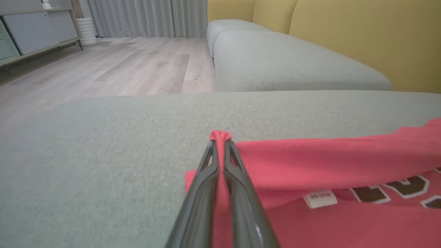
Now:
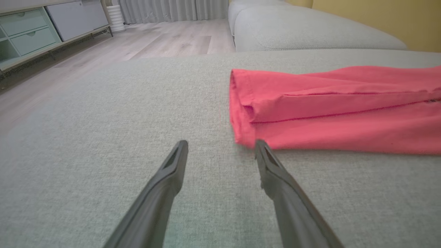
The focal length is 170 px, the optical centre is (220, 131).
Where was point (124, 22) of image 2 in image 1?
[97, 35]
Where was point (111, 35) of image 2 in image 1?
[80, 49]
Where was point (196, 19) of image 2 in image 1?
[174, 36]
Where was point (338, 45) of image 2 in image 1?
[327, 80]
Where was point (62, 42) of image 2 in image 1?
[21, 55]
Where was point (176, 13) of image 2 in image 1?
[153, 29]
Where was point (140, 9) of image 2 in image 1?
[115, 23]
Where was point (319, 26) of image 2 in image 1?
[305, 58]
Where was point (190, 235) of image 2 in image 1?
out of view
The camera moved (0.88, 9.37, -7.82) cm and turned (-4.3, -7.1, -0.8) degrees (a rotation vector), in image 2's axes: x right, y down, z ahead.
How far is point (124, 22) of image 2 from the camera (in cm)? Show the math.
Same point in image 1: (97, 35)
Lens distortion: too large to triangulate
Depth by eye ≈ 320.5 cm
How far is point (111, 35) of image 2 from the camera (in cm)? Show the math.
Same point in image 1: (80, 49)
Lens distortion: too large to triangulate
Depth by eye ≈ 240.9 cm
